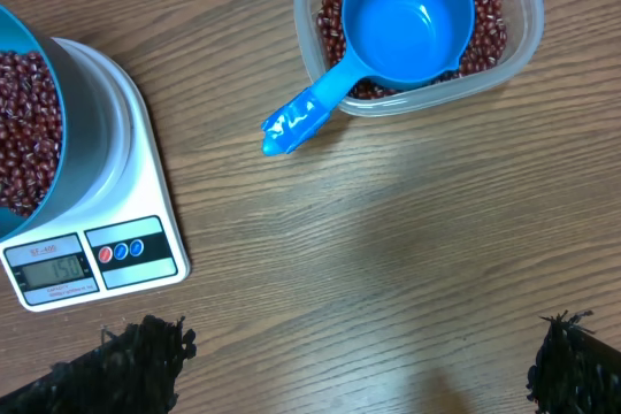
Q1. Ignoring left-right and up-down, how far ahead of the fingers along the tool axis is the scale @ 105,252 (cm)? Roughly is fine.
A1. Roughly 20 centimeters.

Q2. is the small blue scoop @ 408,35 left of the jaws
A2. no

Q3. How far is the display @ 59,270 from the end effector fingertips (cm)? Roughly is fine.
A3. I'd put it at 35 centimeters.

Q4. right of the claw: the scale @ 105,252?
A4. no

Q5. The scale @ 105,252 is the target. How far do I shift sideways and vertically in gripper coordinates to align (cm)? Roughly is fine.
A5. It's 22 centimeters left and 10 centimeters down in the gripper's frame.

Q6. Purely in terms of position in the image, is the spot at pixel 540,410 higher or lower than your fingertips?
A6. In the image, the spot at pixel 540,410 appears lower than the fingertips.

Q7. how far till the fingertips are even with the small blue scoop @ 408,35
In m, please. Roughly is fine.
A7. I'd say 0.22 meters.

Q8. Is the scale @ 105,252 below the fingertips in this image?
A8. No.

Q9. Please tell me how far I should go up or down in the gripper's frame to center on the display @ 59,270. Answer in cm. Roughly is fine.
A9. The gripper should go 11 centimeters down.

